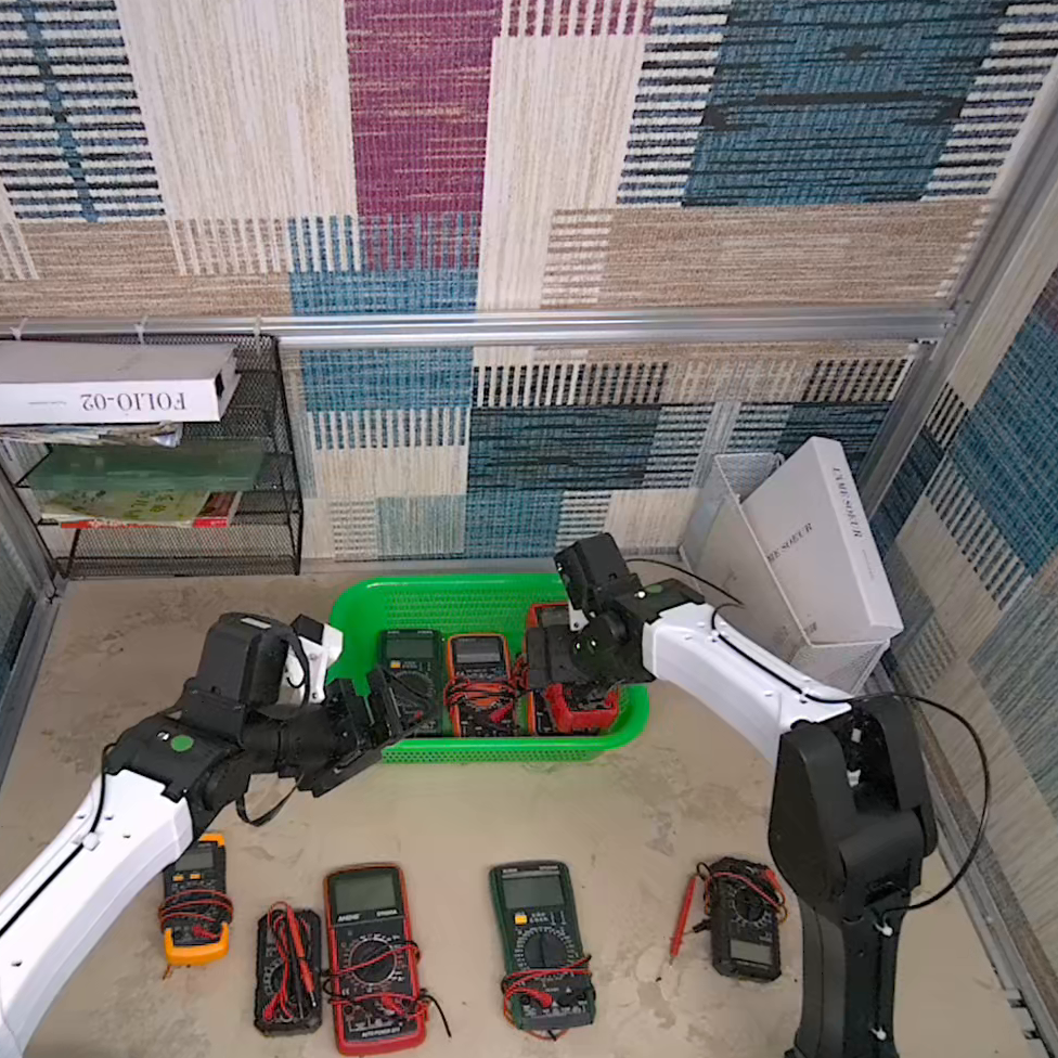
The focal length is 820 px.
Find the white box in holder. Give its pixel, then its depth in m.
(810, 524), 0.983 m
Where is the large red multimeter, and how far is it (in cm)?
(373, 957), 83.0 cm
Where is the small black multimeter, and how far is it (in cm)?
(725, 958), 83.3 cm
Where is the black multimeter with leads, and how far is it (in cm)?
(287, 941), 83.9 cm
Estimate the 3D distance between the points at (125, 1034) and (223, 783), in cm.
42.2
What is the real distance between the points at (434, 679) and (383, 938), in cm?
34.2
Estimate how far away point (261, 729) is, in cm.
64.6
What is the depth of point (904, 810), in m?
0.556
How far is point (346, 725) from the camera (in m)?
0.679
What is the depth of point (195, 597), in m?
1.200
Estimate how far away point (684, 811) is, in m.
0.978
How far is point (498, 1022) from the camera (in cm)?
82.3
